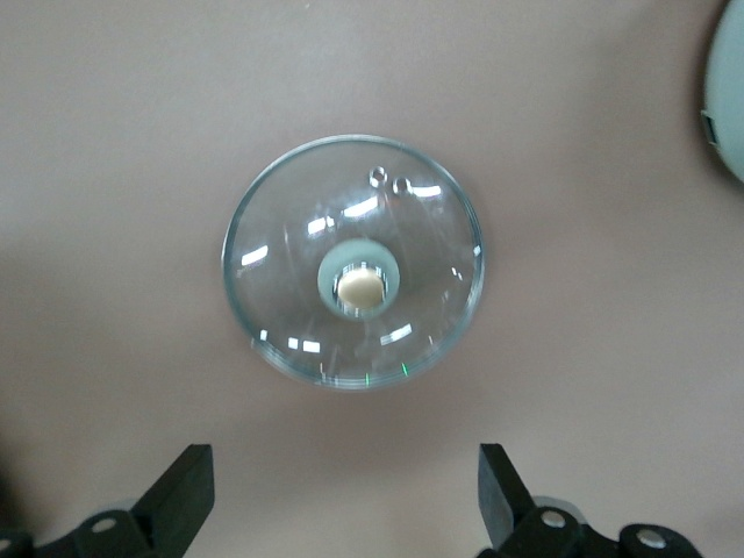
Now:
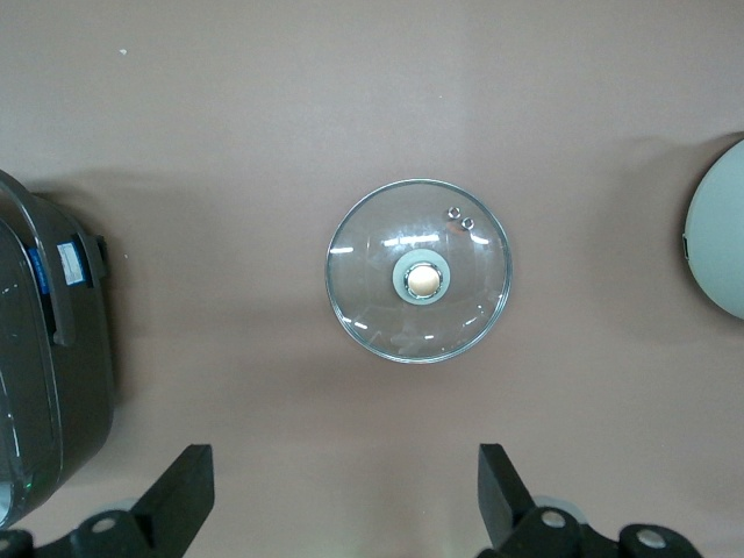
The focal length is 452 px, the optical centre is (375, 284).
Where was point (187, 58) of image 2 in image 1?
out of view
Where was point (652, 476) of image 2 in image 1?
[713, 422]
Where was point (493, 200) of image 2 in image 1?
[428, 141]
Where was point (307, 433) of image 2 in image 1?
[281, 499]
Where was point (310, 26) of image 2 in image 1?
out of view
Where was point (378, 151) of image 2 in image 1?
[242, 118]
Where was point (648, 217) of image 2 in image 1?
[649, 103]
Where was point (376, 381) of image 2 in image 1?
[345, 418]
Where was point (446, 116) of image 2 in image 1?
[325, 36]
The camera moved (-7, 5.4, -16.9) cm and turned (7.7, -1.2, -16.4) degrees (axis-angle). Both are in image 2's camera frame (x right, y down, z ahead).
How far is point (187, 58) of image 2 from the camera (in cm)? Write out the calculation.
In image 1: out of view, so can't triangulate
Depth: about 53.4 cm
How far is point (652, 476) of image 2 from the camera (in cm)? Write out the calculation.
In image 1: (713, 422)
Lens distortion: small
Without the rotation = (713, 422) rotated by (-7.7, 1.2, 16.4) degrees = (685, 595)
Parallax in y = 595 - 476 = 119 px
Pixels from centre = 595 - 284 = 311 px
Depth = (focal length * move down - pixels from centre * move ahead) / parallax = (452 * 5.4 - 311 * (-16.9)) / 119 = (2440.8 - (-5255.9)) / 119 = 7696.7 / 119 = 64.7 cm
